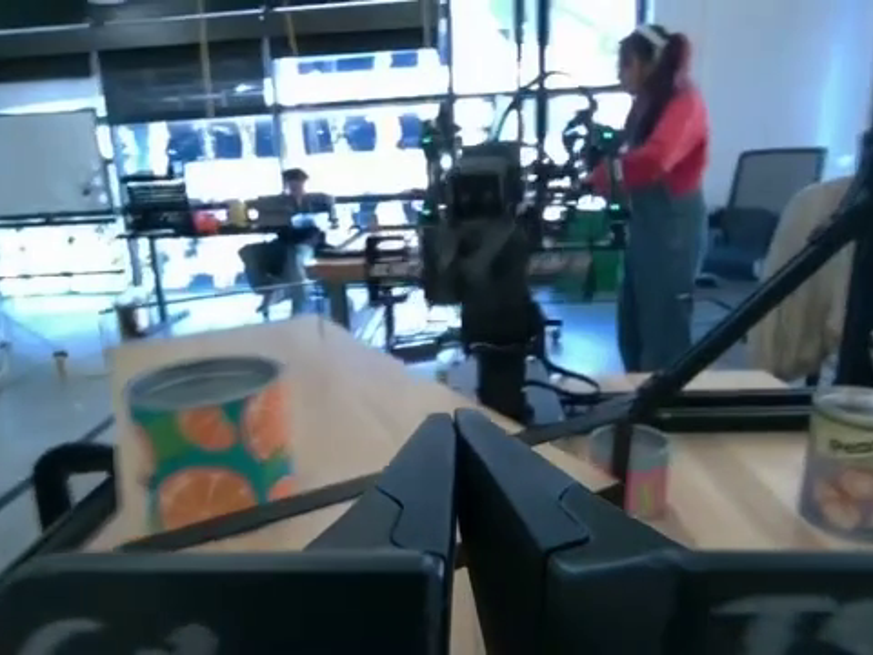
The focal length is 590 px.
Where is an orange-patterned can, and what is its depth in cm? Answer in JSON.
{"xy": [204, 403], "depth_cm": 22.0}
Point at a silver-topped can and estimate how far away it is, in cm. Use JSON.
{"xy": [864, 452], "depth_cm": 42.2}
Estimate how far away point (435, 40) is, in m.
4.34
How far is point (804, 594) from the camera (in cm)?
3.6
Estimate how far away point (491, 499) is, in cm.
7.9
